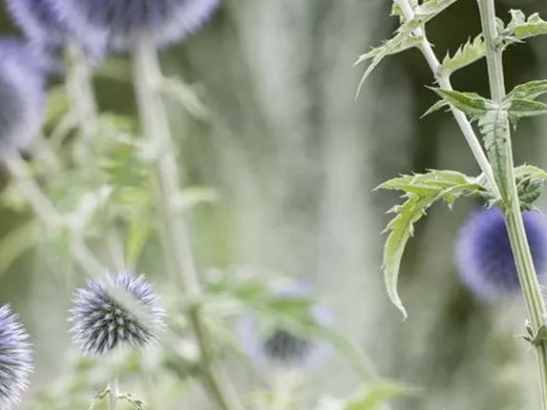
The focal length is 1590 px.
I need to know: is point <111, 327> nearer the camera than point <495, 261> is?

Yes

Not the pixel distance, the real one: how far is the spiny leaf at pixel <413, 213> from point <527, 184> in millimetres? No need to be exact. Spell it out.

Thirty-five millimetres

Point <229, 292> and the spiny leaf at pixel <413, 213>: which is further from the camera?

Point <229, 292>

